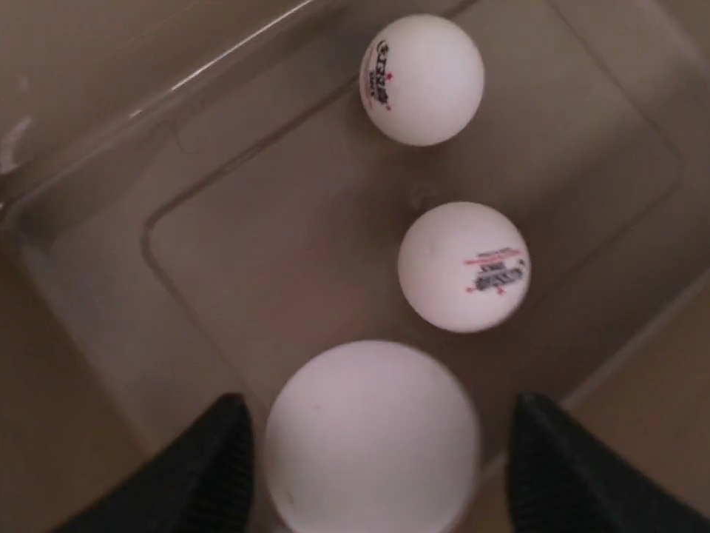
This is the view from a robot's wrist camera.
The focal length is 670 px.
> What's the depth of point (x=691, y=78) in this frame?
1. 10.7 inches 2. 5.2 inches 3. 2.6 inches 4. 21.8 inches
1
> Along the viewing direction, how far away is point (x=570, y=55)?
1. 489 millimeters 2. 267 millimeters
2
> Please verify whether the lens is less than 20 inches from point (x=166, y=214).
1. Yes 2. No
1
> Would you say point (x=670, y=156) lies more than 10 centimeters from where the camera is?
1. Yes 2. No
1
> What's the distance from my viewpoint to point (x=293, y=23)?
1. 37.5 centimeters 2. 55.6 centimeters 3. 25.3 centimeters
3
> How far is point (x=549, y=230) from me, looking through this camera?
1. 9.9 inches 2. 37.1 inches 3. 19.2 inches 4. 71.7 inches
1
